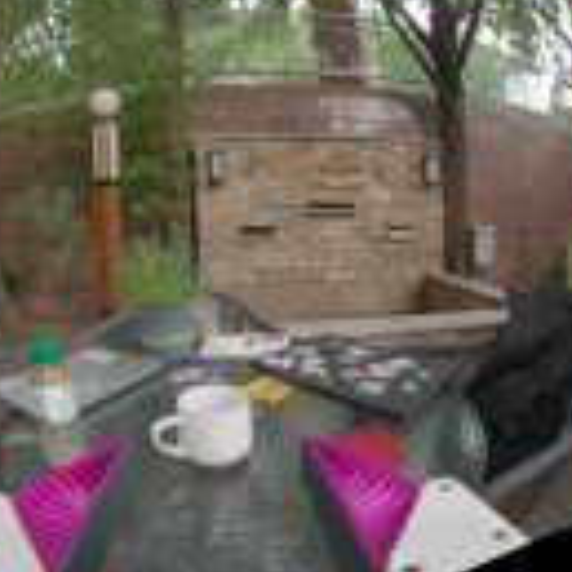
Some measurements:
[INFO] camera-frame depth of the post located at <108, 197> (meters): 2.40
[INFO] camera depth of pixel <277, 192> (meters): 3.74
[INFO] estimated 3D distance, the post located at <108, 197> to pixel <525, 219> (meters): 5.20
